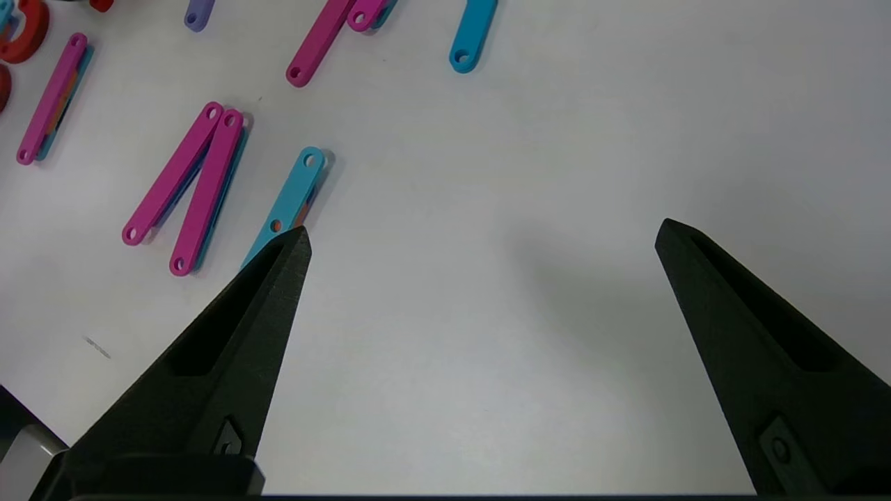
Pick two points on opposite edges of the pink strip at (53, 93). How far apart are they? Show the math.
True size: about 13.0 cm
Edge pixels: (21, 164), (82, 33)
Size in the image = sqrt((82 - 21)^2 + (164 - 33)^2) = 145 px
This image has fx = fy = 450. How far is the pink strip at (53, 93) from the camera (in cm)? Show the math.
Depth = focal length * true size / size in the image = 450 * 13.0 / 145 = 40.3 cm
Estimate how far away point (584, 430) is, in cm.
23.8
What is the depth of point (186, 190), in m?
0.352
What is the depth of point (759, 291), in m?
0.091
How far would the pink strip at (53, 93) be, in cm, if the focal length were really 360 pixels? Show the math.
Depth = focal length * true size / size in the image = 360 * 13.0 / 145 = 32.3 cm
